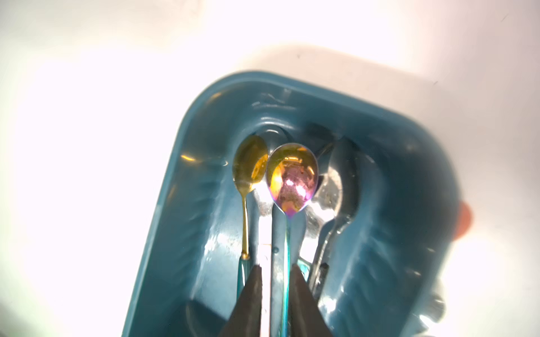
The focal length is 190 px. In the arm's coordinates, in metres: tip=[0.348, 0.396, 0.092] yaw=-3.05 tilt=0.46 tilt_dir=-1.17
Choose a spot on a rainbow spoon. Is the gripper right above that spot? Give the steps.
Rainbow spoon: pixel (292, 175)
Where the gripper would land: (282, 227)
Offset right in the image: about 0.009 m
Offset up in the image: about 0.043 m
Image right, in the arm's axes = (cos(yaw), sin(yaw)) = (cos(-3.05), sin(-3.05)) = (-0.996, -0.091)
Image up, in the arm's axes = (-sin(yaw), cos(yaw)) = (0.091, -0.996)
Move = offset right * image right + offset up * image up = 0.009 * (-0.996, -0.091) + 0.043 * (0.091, -0.996) = (-0.005, -0.044) m
Target = tip + move = (0.348, 0.396) + (-0.005, -0.044) = (0.343, 0.352) m
Distance to move = sqrt((-0.005)^2 + (-0.044)^2) = 0.044 m
Lined up (within 0.02 m)? 0.044 >= 0.02, so no
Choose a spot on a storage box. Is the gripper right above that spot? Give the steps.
Storage box: pixel (189, 204)
Where the gripper would land: (282, 227)
Offset right in the image: about -0.073 m
Offset up in the image: about 0.021 m
Image right, in the arm's axes = (cos(yaw), sin(yaw)) = (cos(-3.05), sin(-3.05)) = (-0.996, -0.091)
Image up, in the arm's axes = (-sin(yaw), cos(yaw)) = (0.091, -0.996)
Move = offset right * image right + offset up * image up = -0.073 * (-0.996, -0.091) + 0.021 * (0.091, -0.996) = (0.075, -0.014) m
Target = tip + move = (0.348, 0.396) + (0.075, -0.014) = (0.423, 0.382) m
Distance to move = sqrt(0.075^2 + (-0.014)^2) = 0.076 m
Lined up (within 0.02 m)? 0.076 >= 0.02, so no
